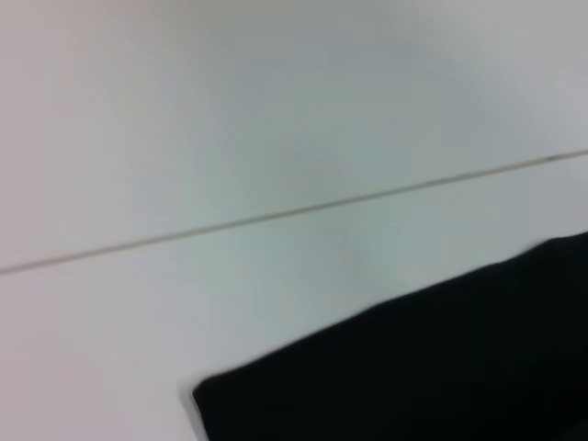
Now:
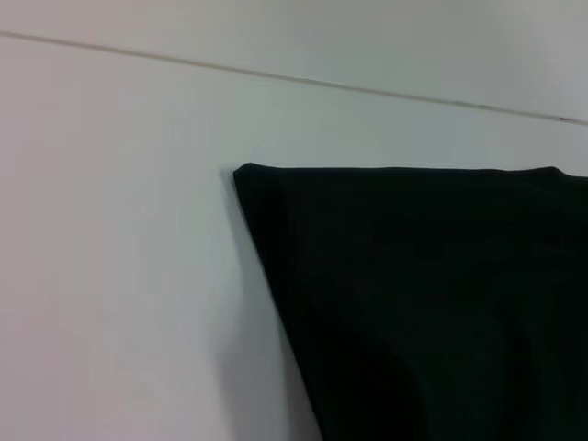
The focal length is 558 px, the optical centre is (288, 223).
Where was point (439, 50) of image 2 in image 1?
[401, 121]
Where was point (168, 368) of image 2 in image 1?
out of view
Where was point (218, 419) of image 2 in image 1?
out of view
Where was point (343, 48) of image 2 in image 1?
[296, 158]
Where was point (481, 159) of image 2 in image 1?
[469, 247]
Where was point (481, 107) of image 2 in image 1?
[458, 177]
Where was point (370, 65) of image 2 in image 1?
[329, 170]
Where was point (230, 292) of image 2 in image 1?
out of view
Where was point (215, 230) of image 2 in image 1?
out of view
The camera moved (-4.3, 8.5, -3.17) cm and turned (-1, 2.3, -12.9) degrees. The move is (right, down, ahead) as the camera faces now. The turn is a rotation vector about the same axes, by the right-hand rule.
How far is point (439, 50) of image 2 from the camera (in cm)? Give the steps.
In image 1: (401, 121)
Lens distortion: small
Corrected for the turn = (401, 121) rotated by (1, -2.3, 12.9) degrees = (399, 137)
Disparity in y = 137 - 50 = 87 px
Pixels from centre = 137 - 223 = -86 px
Depth = (focal length * move down - pixels from centre * move ahead) / disparity = (558 * 8.5 - (-86) * (-3.17)) / 87 = (4743 - 272.62) / 87 = 4470.38 / 87 = 51.4 cm
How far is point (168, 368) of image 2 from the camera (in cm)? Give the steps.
In image 1: out of view, so can't triangulate
Depth by eye ~ 23.2 cm
